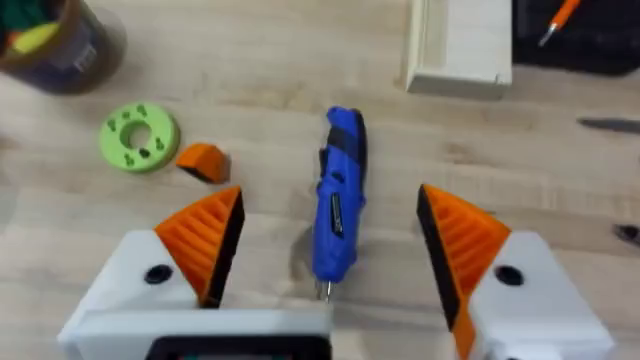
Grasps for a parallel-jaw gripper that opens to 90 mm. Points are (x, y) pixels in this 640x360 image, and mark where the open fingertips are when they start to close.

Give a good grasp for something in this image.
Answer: [[145, 179], [178, 114]]

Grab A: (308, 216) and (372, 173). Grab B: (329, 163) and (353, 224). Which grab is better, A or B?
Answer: A

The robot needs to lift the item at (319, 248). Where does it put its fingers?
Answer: [[308, 191], [374, 195]]

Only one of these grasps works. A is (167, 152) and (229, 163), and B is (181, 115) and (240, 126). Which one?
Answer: A

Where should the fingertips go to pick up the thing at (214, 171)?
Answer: [[167, 155], [227, 162]]

